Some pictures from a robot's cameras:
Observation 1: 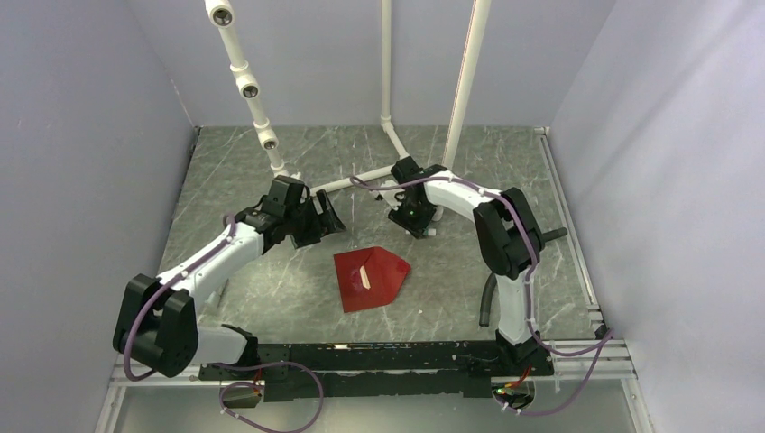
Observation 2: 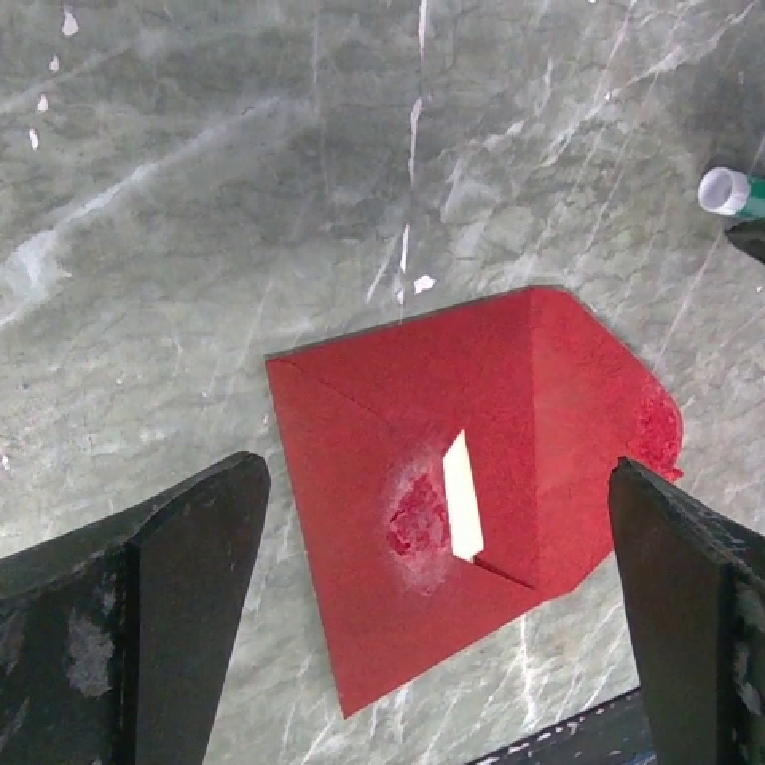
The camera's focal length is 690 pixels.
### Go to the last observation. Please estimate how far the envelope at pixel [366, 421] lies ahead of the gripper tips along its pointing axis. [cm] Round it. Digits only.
7

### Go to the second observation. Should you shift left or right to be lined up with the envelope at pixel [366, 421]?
left

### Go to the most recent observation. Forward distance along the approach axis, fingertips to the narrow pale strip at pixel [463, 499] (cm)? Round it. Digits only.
7

